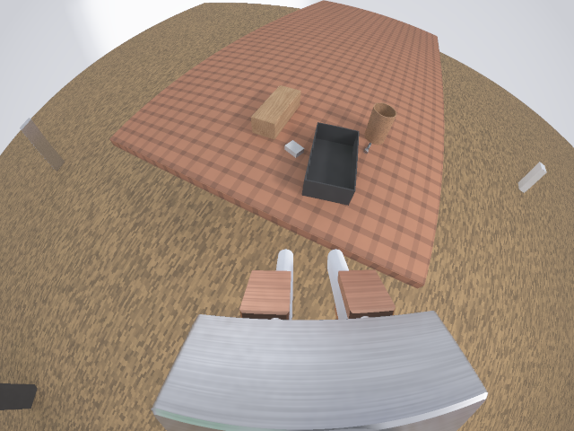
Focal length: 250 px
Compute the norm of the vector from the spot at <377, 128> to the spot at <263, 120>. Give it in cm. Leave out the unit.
24.8
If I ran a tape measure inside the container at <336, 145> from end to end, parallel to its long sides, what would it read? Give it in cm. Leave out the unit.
15.5
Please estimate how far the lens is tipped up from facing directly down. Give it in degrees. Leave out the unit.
28
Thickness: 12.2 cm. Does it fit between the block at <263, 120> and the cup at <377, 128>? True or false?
true
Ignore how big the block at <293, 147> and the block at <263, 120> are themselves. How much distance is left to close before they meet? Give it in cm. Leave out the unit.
3.5
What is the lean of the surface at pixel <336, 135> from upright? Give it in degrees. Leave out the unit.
0
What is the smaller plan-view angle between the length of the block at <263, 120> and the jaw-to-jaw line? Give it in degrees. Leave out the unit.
67
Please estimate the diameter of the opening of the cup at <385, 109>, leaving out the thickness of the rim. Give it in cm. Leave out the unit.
5.0
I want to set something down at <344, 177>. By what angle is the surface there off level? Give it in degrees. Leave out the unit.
1
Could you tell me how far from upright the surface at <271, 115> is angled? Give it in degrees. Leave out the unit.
90
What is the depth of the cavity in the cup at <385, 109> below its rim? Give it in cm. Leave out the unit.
8.2
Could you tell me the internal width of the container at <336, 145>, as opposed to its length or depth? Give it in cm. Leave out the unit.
8.6
